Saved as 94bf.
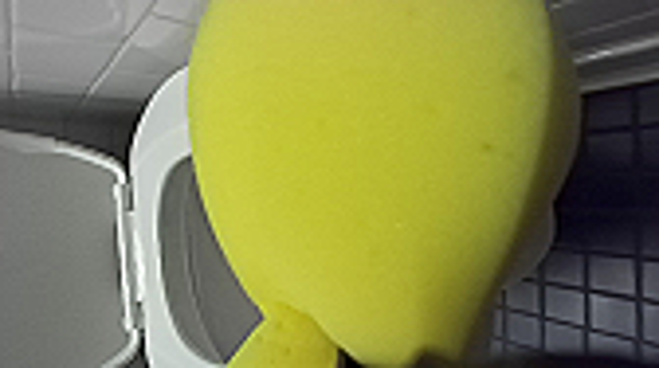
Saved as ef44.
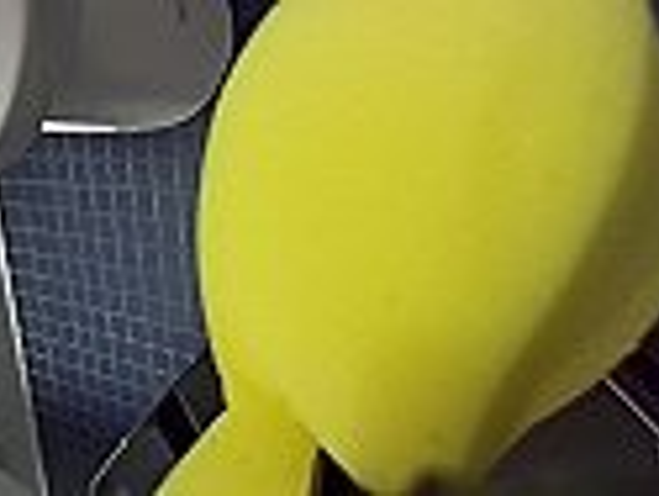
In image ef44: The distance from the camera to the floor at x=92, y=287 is 91.3cm.
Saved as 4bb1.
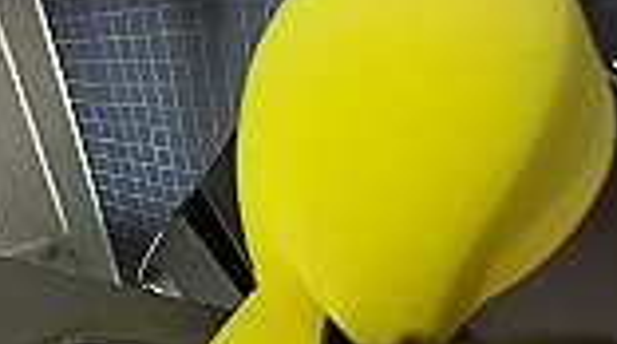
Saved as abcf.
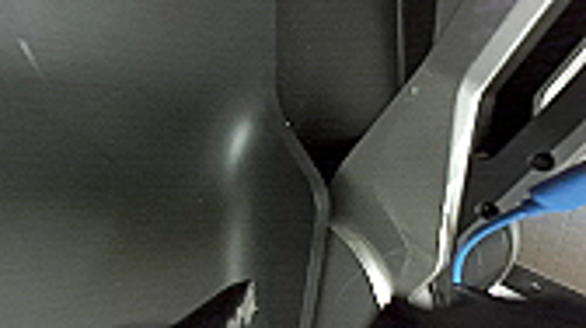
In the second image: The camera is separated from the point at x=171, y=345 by 85.8cm.
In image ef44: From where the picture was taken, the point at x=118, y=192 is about 82.3cm away.
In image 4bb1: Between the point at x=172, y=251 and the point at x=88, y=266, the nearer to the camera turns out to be the point at x=172, y=251.
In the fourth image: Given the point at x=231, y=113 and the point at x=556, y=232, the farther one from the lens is the point at x=556, y=232.
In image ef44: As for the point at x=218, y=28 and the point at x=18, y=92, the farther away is the point at x=218, y=28.
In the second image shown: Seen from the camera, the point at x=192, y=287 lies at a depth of 79.7cm.
